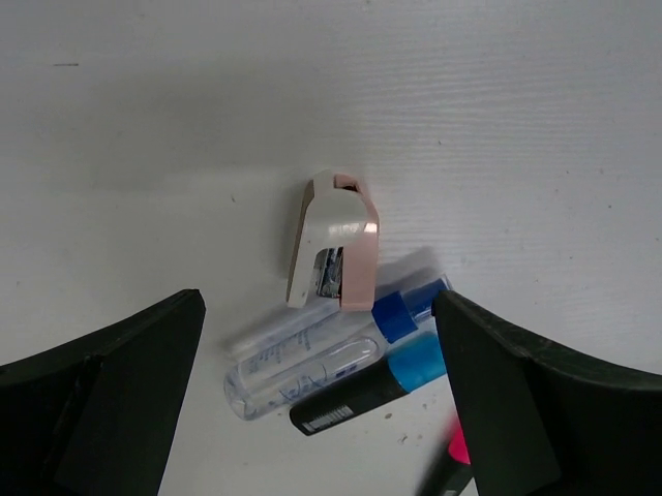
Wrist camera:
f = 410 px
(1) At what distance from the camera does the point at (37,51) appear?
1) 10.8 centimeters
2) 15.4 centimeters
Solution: 2) 15.4 centimeters
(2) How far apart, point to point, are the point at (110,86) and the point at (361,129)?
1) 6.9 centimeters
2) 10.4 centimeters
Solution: 2) 10.4 centimeters
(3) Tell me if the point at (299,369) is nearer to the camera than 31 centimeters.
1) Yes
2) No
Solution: 1) Yes
